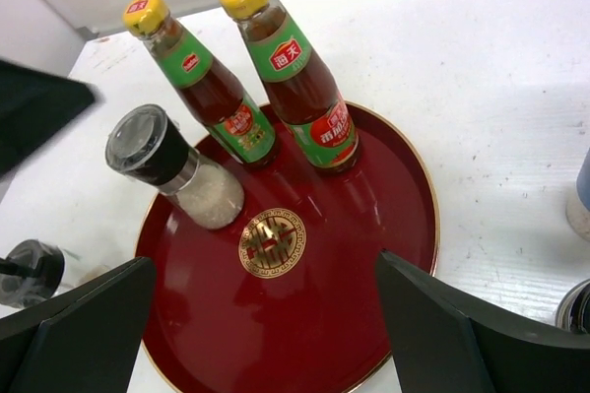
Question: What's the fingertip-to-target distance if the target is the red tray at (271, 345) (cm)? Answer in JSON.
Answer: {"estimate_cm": 20.0}

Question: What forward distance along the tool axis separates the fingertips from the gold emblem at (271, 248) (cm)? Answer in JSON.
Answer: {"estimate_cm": 12.9}

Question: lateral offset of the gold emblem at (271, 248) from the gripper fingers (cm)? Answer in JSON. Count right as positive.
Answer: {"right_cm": 0.1}

